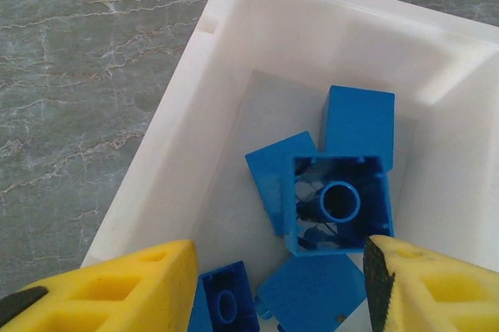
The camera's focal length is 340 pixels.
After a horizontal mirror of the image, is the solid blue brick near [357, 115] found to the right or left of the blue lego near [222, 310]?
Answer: left
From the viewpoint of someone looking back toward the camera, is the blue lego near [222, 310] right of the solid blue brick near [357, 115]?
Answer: yes
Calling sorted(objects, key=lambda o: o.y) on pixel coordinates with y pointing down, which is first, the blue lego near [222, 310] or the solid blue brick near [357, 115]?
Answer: the solid blue brick
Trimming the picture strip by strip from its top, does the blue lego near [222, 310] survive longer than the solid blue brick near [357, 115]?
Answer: yes
